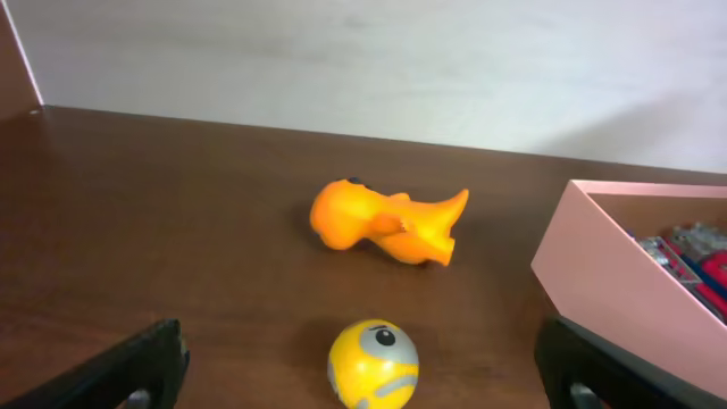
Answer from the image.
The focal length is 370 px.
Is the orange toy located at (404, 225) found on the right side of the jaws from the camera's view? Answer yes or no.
Yes

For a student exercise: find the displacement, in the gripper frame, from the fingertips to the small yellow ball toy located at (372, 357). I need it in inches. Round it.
0 inches to the right, then 4 inches down, then 3 inches forward

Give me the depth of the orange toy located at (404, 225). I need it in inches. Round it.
13 inches

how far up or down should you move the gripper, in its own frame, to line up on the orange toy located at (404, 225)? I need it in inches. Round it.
3 inches down

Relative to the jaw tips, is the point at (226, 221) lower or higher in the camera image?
Higher

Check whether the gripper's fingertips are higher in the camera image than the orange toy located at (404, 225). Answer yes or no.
No

